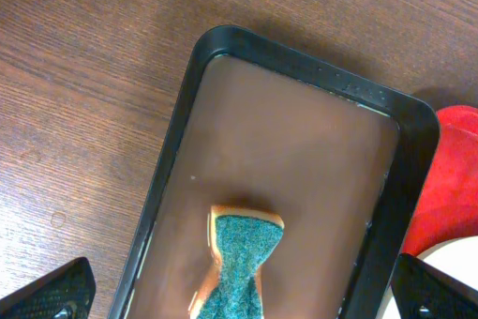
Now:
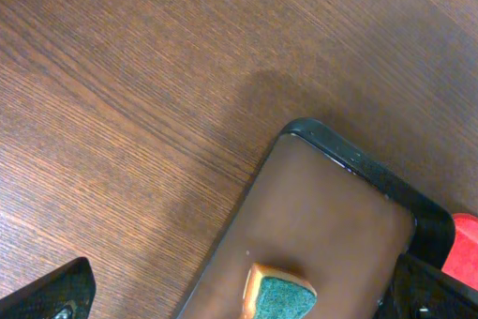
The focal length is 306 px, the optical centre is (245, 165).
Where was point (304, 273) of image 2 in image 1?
[270, 205]
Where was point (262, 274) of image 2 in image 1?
[216, 214]
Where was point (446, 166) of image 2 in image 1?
[430, 55]
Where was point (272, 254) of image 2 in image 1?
[230, 191]
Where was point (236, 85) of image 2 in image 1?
[151, 14]
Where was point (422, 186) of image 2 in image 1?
[401, 85]
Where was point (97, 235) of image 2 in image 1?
[42, 204]
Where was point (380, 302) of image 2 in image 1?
[368, 224]
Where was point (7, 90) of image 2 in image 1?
out of view
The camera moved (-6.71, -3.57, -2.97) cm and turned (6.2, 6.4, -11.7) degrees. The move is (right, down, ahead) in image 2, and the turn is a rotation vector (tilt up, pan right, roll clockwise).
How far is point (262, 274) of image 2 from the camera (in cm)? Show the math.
In image 1: (216, 214)
Lens distortion: small
With the camera's turn undone = (216, 214) rotated by (-6.2, -6.4, 11.7) degrees = (167, 239)
Parallax in x = 167 - 262 = -95 px
Pixels from centre = 167 - 245 = -78 px
Depth = (focal length * move right - pixels from centre * move ahead) / parallax = (306 * (-6.71) - (-78) * (-2.97)) / (-95) = (-2053.26 - 231.66) / (-95) = -2284.92 / (-95) = 24.1 cm
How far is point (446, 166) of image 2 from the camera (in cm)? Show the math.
In image 1: (430, 55)
Lens distortion: small
With the camera's turn undone = (430, 55) rotated by (-6.2, -6.4, 11.7) degrees = (396, 129)
Parallax in x = 396 - 446 = -50 px
Pixels from centre = 396 - 245 = 151 px
Depth = (focal length * move right - pixels from centre * move ahead) / parallax = (306 * (-6.71) - 151 * (-2.97)) / (-50) = (-2053.26 - (-448.47)) / (-50) = -1604.79 / (-50) = 32.1 cm
